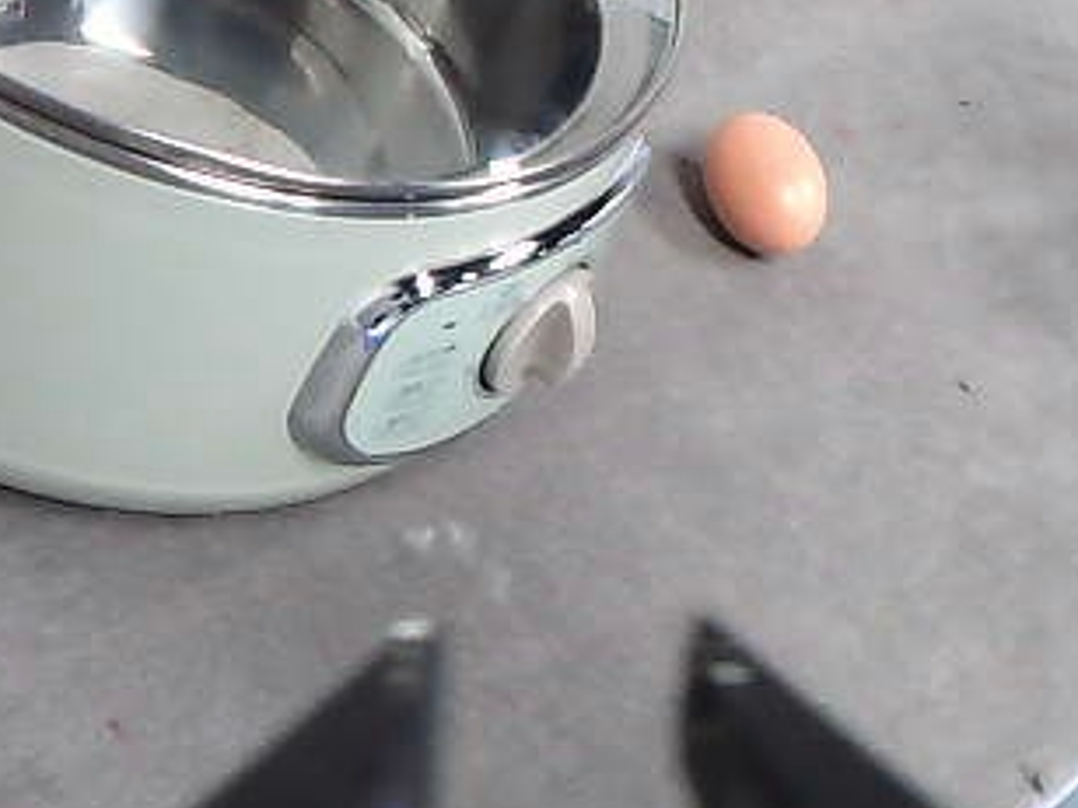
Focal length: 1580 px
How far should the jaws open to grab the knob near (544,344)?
34 mm
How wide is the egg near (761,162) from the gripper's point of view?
44 mm
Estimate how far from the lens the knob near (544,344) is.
400 mm
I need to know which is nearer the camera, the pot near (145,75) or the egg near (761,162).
the pot
